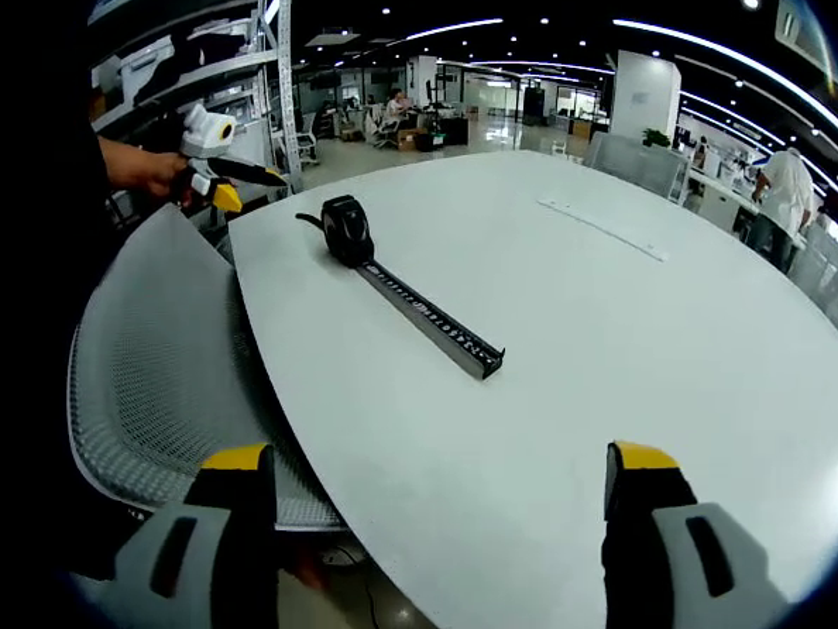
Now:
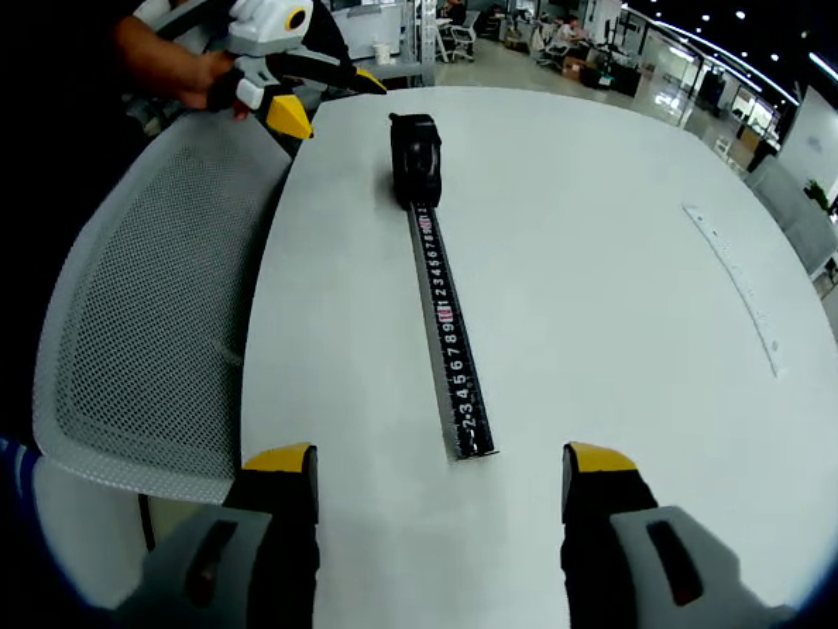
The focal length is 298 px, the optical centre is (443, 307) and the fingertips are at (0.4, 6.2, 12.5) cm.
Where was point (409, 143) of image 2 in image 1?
[346, 212]
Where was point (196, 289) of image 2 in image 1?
[202, 360]
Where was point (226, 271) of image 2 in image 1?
[219, 345]
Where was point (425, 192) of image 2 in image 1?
[365, 250]
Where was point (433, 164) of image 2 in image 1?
[365, 228]
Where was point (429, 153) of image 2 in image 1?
[361, 219]
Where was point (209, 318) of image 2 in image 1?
[225, 382]
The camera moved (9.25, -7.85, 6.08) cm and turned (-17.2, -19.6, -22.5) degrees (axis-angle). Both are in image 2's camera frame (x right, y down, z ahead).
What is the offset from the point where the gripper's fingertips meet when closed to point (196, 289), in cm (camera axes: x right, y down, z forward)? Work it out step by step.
Match in image 1: (202, 360)
Lens distortion: too large to triangulate
Depth by eye ≈ 19.9 cm
Right of the camera ≈ -22.0 cm
Down from the camera ≈ -1.6 cm
Offset = (right, down, depth) − fingertips = (-22.0, -1.6, 19.9) − (0.4, 6.2, 12.5) = (-22.4, -7.8, 7.4) cm
Would closing now pinch that exact spot? no
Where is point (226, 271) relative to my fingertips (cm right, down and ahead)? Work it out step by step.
Match in image 1: (219, 345)
Lens distortion: large, but it mostly cancels out here
Without the rotation = (219, 345) rotated by (17.2, 19.6, 22.5) degrees = (361, 197)
Parallax in x = 361 − 226 = 135 px
Pixels from centre = 361 − 443 = -82 px
Depth = (focal length × move right − pixels from centre × move ahead) ÷ parallax = (298 × 9.25 − (-82) × 6.08) ÷ 135 = (2756.5 − (-498.56)) ÷ 135 = 3255.06 ÷ 135 = 24.1 cm
Right of the camera ≈ -21.8 cm
Down from the camera ≈ -3.7 cm
Offset = (right, down, depth) − fingertips = (-21.8, -3.7, 24.1) − (0.4, 6.2, 12.5) = (-22.2, -9.9, 11.6) cm
Would closing now pinch that exact spot? no
